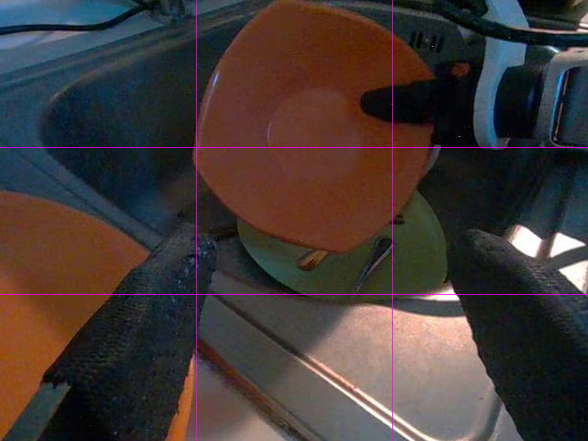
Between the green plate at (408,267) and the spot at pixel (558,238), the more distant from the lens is the green plate at (408,267).
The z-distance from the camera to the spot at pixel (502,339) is 78mm.
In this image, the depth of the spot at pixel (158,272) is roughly 76mm.
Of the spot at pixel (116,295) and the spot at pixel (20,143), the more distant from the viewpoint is the spot at pixel (20,143).
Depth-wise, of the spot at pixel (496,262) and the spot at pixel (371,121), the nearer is the spot at pixel (496,262).
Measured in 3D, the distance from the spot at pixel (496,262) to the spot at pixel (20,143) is 296mm.
